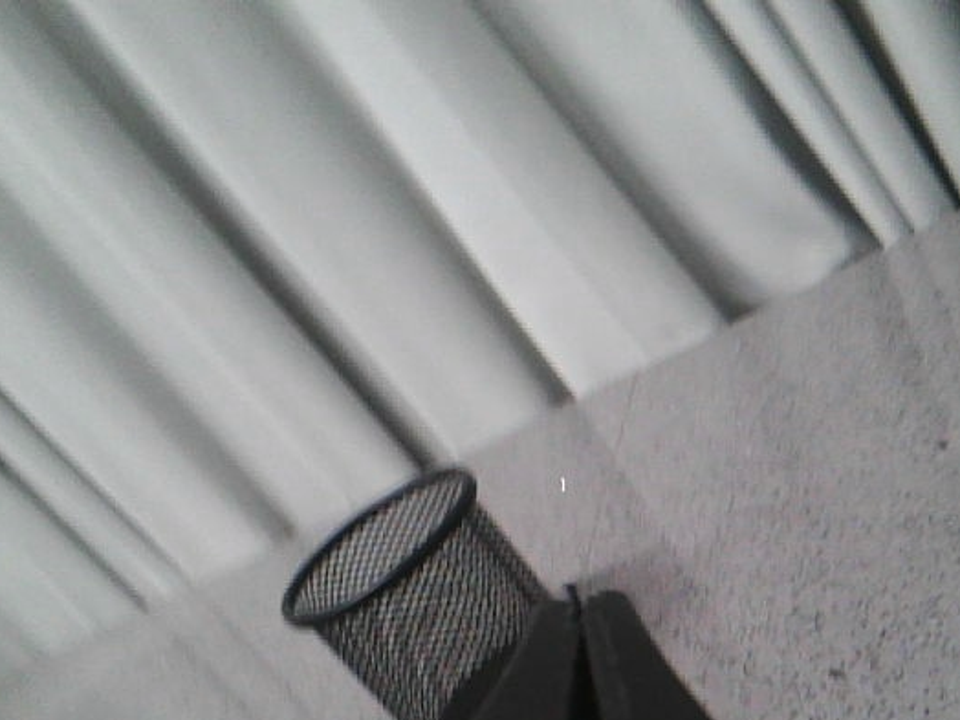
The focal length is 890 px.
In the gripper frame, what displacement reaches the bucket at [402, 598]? Move 62 millimetres left, 97 millimetres down and 174 millimetres forward.
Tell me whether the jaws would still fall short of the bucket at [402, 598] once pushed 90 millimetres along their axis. yes
